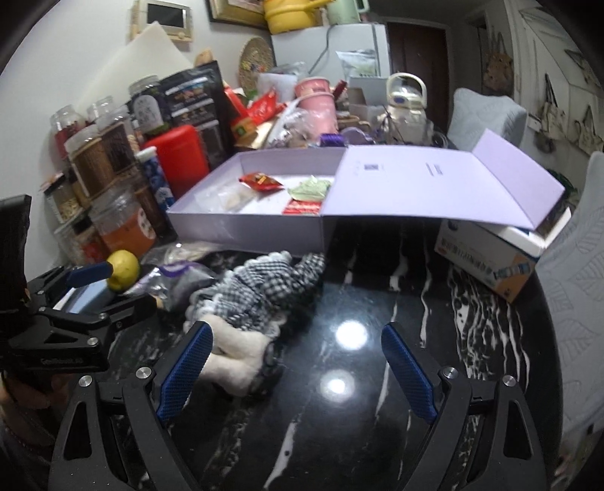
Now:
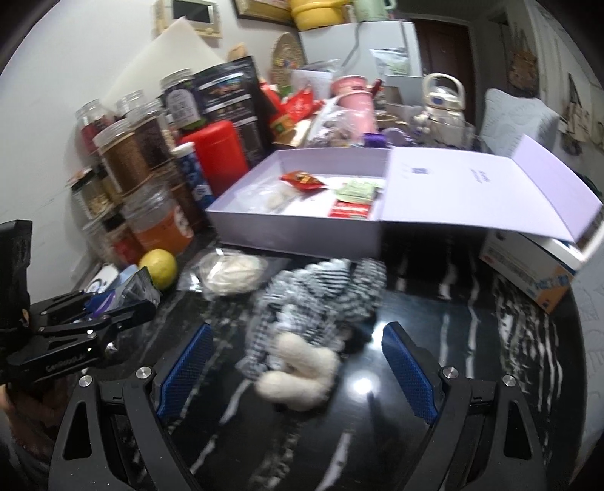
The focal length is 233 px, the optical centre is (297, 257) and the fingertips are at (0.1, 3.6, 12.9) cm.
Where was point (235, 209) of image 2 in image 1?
[194, 210]
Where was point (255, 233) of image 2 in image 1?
[212, 233]
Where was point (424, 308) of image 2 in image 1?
[373, 300]
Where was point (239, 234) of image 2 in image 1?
[196, 234]
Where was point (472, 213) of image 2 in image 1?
[423, 204]
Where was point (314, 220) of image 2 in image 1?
[265, 217]
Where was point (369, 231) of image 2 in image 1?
[316, 226]
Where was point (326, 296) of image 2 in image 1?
[259, 286]
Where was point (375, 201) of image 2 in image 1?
[326, 198]
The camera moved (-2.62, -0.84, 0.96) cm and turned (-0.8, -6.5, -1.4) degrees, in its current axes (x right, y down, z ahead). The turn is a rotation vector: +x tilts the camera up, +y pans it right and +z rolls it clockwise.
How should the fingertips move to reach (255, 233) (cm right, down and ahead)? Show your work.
Match in image 1: (212, 233)
Lens distortion: too large to triangulate
Estimated depth ≈ 28.5 cm
Right of the camera = (x - centre x) · depth / focal length = (255 - 297) · 28.5 / 233 = -5.1 cm
Down from the camera = (y - centre y) · depth / focal length = (233 - 257) · 28.5 / 233 = -2.9 cm
Offset = (right, down, depth) - fingertips = (-5.1, -2.9, 28.5) - (0.1, 3.6, 12.9) = (-5.2, -6.5, 15.6) cm
Between the fingers? no
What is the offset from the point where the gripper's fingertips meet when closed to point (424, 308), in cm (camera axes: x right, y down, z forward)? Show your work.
Match in image 1: (373, 300)
Lens distortion: too large to triangulate
Estimated depth ≈ 19.2 cm
Right of the camera ≈ 11.9 cm
Down from the camera ≈ 4.7 cm
Offset = (right, down, depth) - fingertips = (11.9, 4.7, 19.2) - (0.1, 3.6, 12.9) = (11.8, 1.1, 6.3) cm
Between the fingers? no
